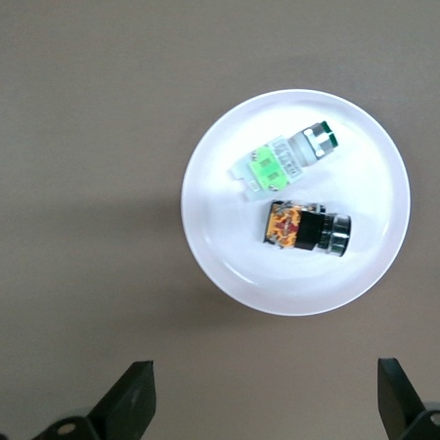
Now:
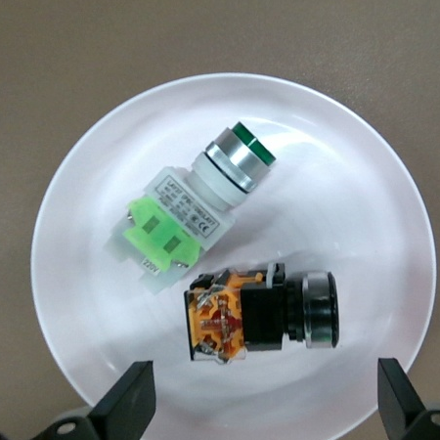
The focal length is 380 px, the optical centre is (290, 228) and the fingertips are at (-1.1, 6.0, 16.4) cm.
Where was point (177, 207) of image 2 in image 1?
[282, 157]
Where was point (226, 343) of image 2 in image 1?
[284, 238]
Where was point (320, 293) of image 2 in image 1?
[342, 225]
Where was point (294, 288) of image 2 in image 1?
[329, 219]
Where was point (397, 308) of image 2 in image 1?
[378, 248]
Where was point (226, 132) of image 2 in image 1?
[317, 124]
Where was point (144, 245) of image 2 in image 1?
[257, 172]
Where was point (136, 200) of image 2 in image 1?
[261, 147]
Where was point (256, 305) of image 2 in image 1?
[308, 221]
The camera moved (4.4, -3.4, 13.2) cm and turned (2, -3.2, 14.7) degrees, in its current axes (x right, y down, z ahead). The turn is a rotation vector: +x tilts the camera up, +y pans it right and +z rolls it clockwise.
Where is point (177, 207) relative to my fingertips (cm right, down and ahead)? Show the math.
Match in image 1: (282, 157)
Lens distortion: small
With the camera's turn undone = (282, 157) rotated by (-2, 3.2, -14.7) degrees = (287, 172)
Parallax in x = 287 - 177 = 110 px
Pixels from centre = 287 - 290 = -3 px
Depth = (focal length * move right - pixels from centre * move ahead) / parallax = (380 * 4.4 - (-3) * 13.2) / 110 = (1672 - (-39.6)) / 110 = 1711.6 / 110 = 15.6 cm
Right of the camera = (x - centre x) * depth / focal length = (177 - 290) * 15.6 / 380 = -4.6 cm
Down from the camera = (y - centre y) * depth / focal length = (207 - 228) * 15.6 / 380 = -0.9 cm
From the fingertips = (right, down, depth) - fingertips = (-4.6, -0.9, 15.6) - (-1.1, 6.0, 16.4) = (-3.5, -6.9, -0.8) cm
Between the fingers? no
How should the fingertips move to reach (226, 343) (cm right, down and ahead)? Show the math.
Match in image 1: (284, 238)
Lens distortion: small
With the camera's turn undone = (284, 238) rotated by (-2, 3.2, -14.7) degrees = (309, 250)
Parallax in y = 250 - 343 = -93 px
Pixels from centre = 250 - 228 = 22 px
Depth = (focal length * move down - pixels from centre * move ahead) / parallax = (380 * (-3.4) - 22 * 13.2) / (-93) = (-1292 - 290.4) / (-93) = -1582.4 / (-93) = 17.0 cm
Right of the camera = (x - centre x) * depth / focal length = (226 - 290) * 17.0 / 380 = -2.9 cm
Down from the camera = (y - centre y) * depth / focal length = (343 - 228) * 17.0 / 380 = 5.1 cm
From the fingertips = (right, down, depth) - fingertips = (-2.9, 5.1, 17.0) - (-1.1, 6.0, 16.4) = (-1.8, -0.9, 0.6) cm
Between the fingers? maybe
